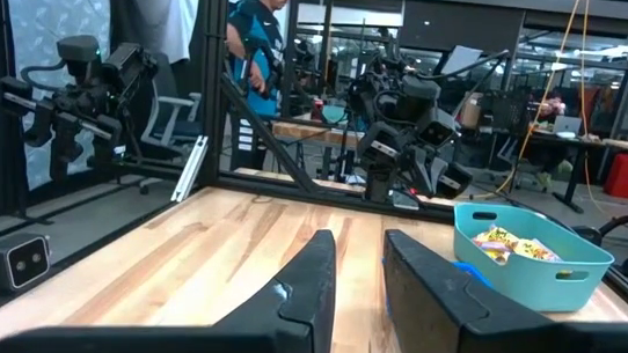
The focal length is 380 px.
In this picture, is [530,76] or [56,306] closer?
[56,306]

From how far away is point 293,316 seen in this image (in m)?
0.060

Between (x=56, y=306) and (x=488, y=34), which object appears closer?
(x=56, y=306)

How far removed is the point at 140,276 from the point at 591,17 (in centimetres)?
534.2

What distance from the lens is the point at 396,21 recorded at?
4335mm

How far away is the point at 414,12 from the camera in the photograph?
4291 millimetres

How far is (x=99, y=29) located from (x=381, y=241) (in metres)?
3.005

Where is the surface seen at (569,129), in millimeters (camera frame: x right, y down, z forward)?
(2709, -505, 3855)

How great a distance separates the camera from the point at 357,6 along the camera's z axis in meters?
4.357

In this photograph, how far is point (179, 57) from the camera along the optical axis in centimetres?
359.5

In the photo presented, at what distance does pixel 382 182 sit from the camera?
0.737 meters

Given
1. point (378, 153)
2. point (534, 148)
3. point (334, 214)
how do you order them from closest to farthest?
1. point (378, 153)
2. point (334, 214)
3. point (534, 148)

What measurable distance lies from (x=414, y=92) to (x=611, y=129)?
16.463 ft

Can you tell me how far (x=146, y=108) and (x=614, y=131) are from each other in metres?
5.044

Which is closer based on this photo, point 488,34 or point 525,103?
point 525,103

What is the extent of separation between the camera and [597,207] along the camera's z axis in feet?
12.463

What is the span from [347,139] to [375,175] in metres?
0.949

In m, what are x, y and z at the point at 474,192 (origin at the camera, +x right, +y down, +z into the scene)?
(1.615, 0.162, 3.709)

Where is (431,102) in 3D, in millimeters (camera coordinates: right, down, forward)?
(186, -117, 590)

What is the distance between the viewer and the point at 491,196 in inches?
145.33

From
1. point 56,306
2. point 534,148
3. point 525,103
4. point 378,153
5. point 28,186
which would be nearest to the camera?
point 56,306

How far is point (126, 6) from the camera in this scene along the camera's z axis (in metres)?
3.034

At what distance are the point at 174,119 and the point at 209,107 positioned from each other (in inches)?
104.37
